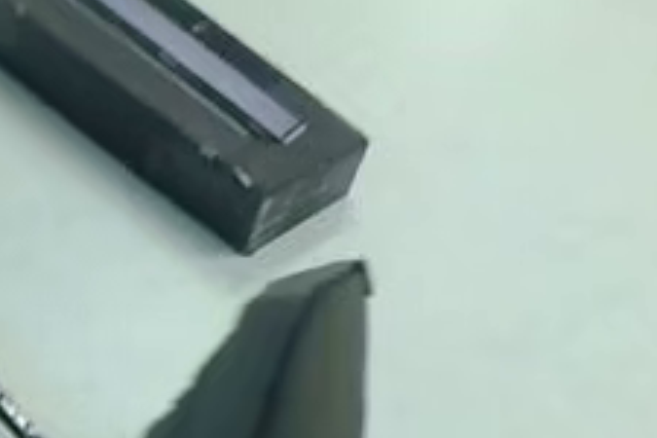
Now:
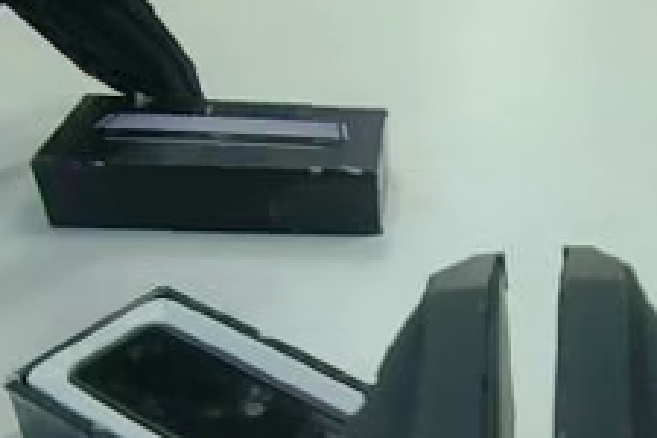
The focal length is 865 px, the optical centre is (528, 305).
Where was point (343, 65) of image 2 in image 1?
[285, 7]
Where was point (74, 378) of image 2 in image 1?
out of view
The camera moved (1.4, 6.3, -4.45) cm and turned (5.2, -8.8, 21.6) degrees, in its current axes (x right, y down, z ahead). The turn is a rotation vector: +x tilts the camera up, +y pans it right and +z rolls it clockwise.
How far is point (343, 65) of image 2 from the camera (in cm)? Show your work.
In image 1: (285, 7)
Lens distortion: small
Corrected for the turn = (285, 7) rotated by (-5.2, 8.8, -21.6) degrees = (352, 179)
Disparity in y = 179 - 65 = 114 px
Pixels from centre = 179 - 305 = -126 px
Depth = (focal length · move down - pixels from centre · move ahead) / disparity = (865 · 6.3 - (-126) · (-4.45)) / 114 = (5449.5 - 560.7) / 114 = 4888.8 / 114 = 42.9 cm
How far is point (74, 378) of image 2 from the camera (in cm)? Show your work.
In image 1: out of view, so can't triangulate
Depth ≈ 21.0 cm
